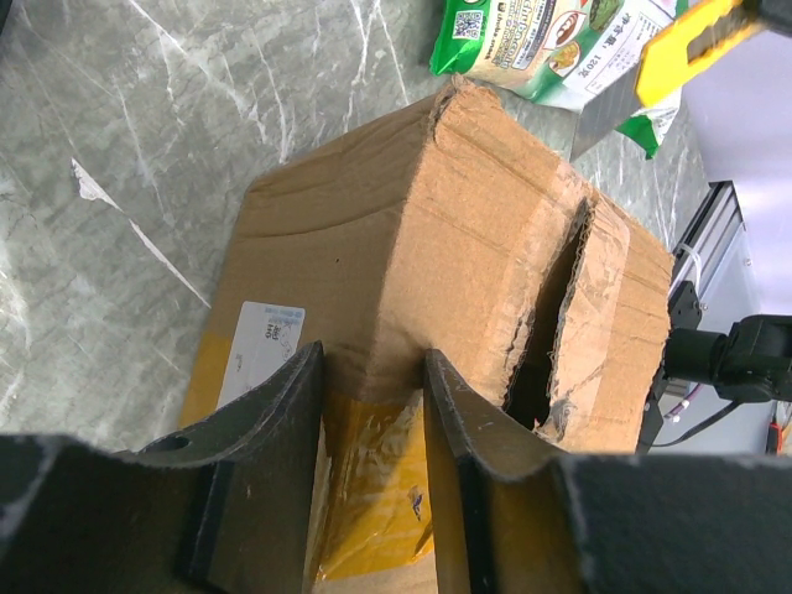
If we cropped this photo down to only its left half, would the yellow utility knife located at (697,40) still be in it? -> no
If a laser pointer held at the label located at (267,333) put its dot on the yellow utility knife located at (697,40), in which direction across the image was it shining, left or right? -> right
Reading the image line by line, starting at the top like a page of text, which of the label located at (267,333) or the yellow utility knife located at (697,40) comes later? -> the label
